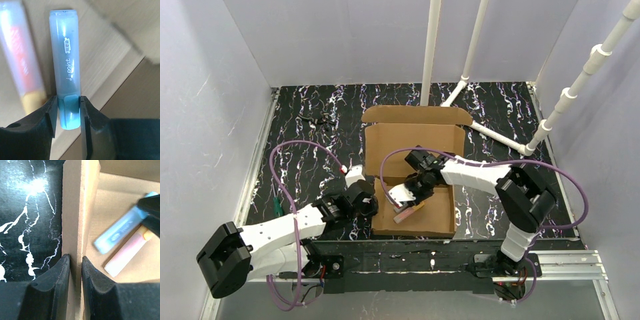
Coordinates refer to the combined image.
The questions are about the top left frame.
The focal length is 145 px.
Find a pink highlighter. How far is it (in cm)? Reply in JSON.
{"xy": [20, 63], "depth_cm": 12.0}
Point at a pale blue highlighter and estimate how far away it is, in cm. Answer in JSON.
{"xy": [65, 60], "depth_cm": 12.1}
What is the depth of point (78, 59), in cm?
12.8
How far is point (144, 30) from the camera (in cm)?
11.9
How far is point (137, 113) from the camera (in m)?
0.136
